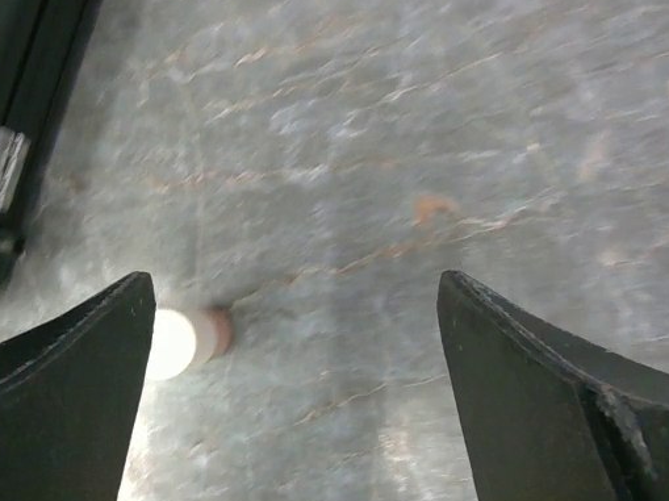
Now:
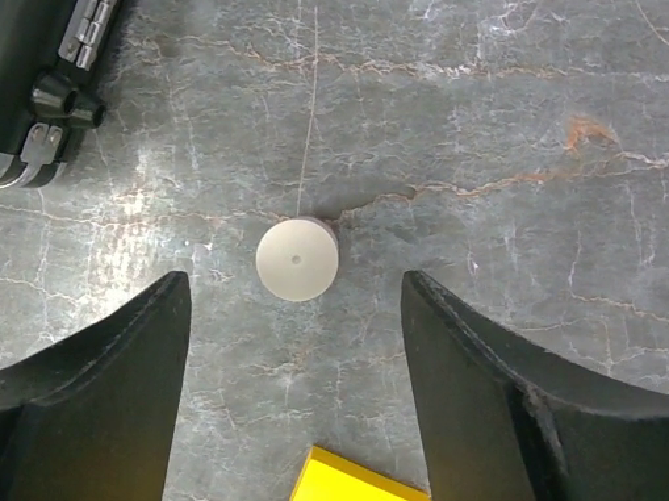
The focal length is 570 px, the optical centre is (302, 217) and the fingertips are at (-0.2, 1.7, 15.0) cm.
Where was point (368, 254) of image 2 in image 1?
[261, 335]
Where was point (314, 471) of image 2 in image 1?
out of view
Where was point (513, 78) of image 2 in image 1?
[362, 170]
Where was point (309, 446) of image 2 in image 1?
out of view
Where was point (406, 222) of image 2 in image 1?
[289, 303]
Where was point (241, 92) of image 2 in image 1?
[141, 212]
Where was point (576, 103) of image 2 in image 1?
[418, 183]
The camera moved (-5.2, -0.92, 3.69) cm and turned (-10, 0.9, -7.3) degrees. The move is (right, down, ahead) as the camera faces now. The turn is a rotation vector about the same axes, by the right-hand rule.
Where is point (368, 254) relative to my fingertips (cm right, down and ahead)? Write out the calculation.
In image 1: (261, 335)
Lens distortion: small
Without the rotation = (261, 335) rotated by (10, -0.9, 7.3) degrees = (245, 228)
Parallax in x = 245 - 368 = -123 px
Pixels from centre = 245 - 302 = -57 px
Depth = (focal length × move right - pixels from centre × move ahead) / parallax = (570 × (-5.2) - (-57) × 3.69) / (-123) = (-2964 - (-210.33)) / (-123) = -2753.67 / (-123) = 22.4 cm
Right of the camera = (x - centre x) × depth / focal length = (368 - 302) × 22.4 / 570 = 2.6 cm
Down from the camera = (y - centre y) × depth / focal length = (254 - 217) × 22.4 / 570 = 1.5 cm
Offset = (right, down, depth) - fingertips = (2.6, 1.5, 22.4) - (-0.2, 1.7, 15.0) = (2.8, -0.2, 7.4) cm
Between the fingers? no
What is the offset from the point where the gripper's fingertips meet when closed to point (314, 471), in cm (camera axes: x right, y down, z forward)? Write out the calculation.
In image 1: out of view, so can't triangulate
Depth ≈ 21.3 cm
Right of the camera = (x - centre x) × depth / focal length = (314 - 302) × 21.3 / 570 = 0.4 cm
Down from the camera = (y - centre y) × depth / focal length = (471 - 217) × 21.3 / 570 = 9.5 cm
Offset = (right, down, depth) - fingertips = (0.4, 9.5, 21.3) - (-0.2, 1.7, 15.0) = (0.6, 7.8, 6.3) cm
Between the fingers? no
